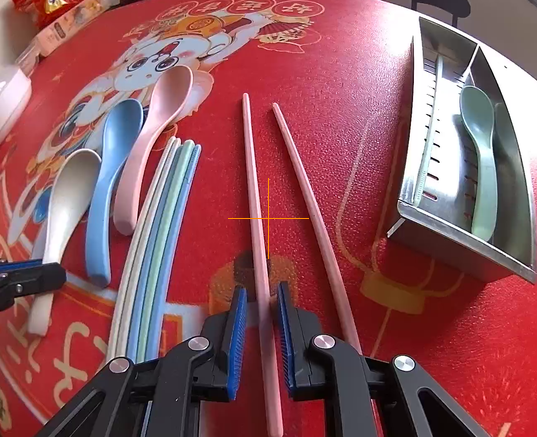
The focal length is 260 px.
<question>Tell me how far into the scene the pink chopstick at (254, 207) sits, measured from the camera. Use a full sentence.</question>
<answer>The camera sees the pink chopstick at (254, 207) at a depth of 143 mm.</answer>
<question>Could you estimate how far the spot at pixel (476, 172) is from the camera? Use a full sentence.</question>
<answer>The spot at pixel (476, 172) appears at a camera distance of 143 mm.</answer>
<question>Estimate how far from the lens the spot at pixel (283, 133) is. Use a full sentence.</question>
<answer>The spot at pixel (283, 133) is at a depth of 163 mm.</answer>
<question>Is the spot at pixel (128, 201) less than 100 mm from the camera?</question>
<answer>No</answer>
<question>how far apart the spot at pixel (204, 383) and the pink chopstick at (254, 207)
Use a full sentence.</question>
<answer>The spot at pixel (204, 383) and the pink chopstick at (254, 207) are 98 mm apart.</answer>
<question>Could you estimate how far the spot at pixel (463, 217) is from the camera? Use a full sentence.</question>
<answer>From the viewpoint of this photo, the spot at pixel (463, 217) is 131 mm away.</answer>
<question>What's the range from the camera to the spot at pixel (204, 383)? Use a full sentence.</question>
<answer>The spot at pixel (204, 383) sits 60 mm from the camera.</answer>
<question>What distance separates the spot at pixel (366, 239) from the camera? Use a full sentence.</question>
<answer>The camera is separated from the spot at pixel (366, 239) by 133 mm.</answer>
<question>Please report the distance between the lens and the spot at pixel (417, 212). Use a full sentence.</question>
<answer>The camera is separated from the spot at pixel (417, 212) by 94 mm.</answer>
